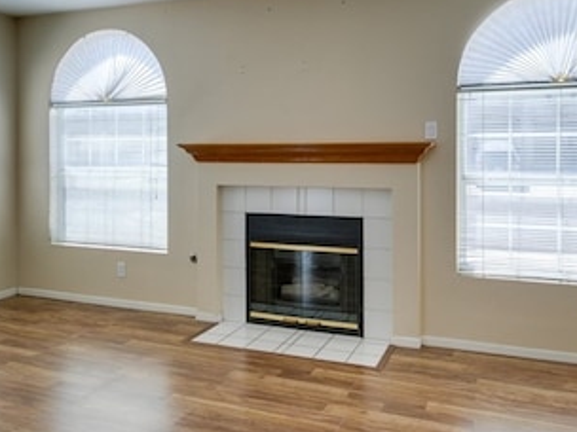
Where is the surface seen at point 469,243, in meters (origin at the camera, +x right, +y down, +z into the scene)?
(1.19, 0.17, 3.77)

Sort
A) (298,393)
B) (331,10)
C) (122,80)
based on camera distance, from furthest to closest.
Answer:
1. (122,80)
2. (331,10)
3. (298,393)

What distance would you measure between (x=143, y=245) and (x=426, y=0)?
116 inches

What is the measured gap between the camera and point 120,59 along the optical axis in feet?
15.4

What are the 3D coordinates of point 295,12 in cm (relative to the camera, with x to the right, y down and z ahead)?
(5, -151, 402)

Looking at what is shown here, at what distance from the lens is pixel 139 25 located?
14.9 feet

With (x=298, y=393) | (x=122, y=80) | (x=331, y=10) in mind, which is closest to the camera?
(x=298, y=393)

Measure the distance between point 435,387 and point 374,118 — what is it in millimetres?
1741

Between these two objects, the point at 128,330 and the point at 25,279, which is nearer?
the point at 128,330

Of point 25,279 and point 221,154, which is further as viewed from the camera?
point 25,279

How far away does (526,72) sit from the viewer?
3484 mm

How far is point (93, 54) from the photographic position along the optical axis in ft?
15.7

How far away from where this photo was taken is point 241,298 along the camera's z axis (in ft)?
14.5

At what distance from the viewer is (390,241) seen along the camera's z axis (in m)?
3.92

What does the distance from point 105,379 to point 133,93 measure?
92.2 inches

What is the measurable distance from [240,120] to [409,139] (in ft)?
4.31

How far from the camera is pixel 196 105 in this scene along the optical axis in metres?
4.43

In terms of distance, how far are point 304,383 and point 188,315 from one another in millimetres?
1577

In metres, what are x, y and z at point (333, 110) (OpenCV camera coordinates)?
(0.32, -0.76, 4.00)

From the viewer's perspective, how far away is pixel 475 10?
3517mm

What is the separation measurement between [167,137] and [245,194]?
0.84 m

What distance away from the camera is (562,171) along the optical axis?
137 inches
